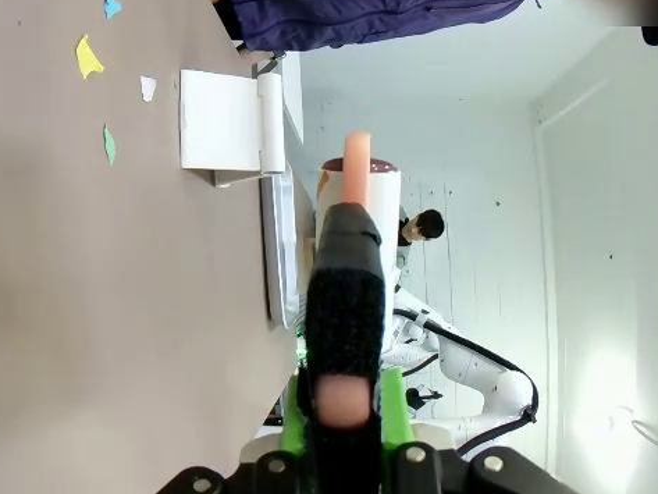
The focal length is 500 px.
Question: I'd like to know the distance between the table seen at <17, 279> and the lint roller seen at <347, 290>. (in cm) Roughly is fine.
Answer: My estimate is 19 centimetres.

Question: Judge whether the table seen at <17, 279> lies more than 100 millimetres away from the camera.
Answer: Yes.

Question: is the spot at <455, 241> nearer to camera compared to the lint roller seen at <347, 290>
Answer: No.

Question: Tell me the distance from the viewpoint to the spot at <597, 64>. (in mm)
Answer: 3210 millimetres from the camera.

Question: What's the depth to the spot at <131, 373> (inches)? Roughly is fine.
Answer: Looks like 13 inches.

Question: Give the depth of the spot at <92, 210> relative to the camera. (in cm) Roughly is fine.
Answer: 30 centimetres, roughly.

